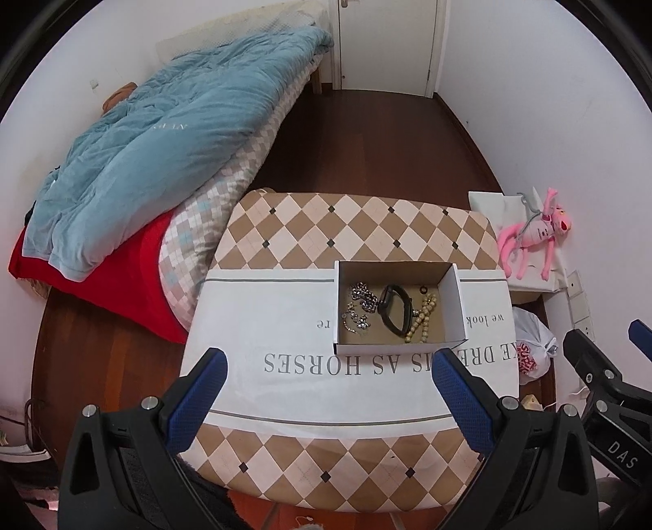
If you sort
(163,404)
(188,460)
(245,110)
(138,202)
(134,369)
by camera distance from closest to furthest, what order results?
(163,404) < (188,460) < (138,202) < (245,110) < (134,369)

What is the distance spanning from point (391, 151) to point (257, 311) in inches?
51.49

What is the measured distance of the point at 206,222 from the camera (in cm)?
49.0

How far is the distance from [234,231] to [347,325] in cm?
29.1

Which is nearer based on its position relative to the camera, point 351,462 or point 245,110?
point 351,462

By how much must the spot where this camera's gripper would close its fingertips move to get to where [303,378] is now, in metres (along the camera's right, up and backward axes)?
(-0.035, -0.114, -0.213)

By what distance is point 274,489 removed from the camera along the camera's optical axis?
25.9 centimetres

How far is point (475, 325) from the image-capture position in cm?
36.7

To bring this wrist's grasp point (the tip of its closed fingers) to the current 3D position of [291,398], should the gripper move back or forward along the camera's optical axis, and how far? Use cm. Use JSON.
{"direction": "forward", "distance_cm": 19.9}

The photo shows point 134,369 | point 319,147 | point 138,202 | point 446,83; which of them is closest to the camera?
point 138,202

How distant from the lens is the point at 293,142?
1379 mm

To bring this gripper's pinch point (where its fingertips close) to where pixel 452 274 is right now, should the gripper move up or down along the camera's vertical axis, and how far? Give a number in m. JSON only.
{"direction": "up", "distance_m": 0.038}

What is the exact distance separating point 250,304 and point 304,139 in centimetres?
133.6

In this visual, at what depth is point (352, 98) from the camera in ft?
5.67

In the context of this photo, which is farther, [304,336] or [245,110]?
[245,110]

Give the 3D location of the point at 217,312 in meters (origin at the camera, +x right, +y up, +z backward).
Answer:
(-0.188, -0.061, -0.397)

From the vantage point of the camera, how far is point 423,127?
4.836ft

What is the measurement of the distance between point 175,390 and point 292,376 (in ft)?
0.95

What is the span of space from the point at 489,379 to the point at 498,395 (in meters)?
0.03

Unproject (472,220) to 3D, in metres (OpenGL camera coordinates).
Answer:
(0.317, 0.123, -0.472)

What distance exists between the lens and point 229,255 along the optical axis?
0.45 meters

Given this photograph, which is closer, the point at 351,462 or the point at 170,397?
the point at 170,397

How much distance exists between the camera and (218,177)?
54.1 centimetres

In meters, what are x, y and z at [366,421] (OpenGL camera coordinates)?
(0.055, -0.205, -0.309)

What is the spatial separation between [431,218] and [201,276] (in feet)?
1.59

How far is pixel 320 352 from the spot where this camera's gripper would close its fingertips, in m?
0.24

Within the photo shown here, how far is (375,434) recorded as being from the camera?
29.9 centimetres
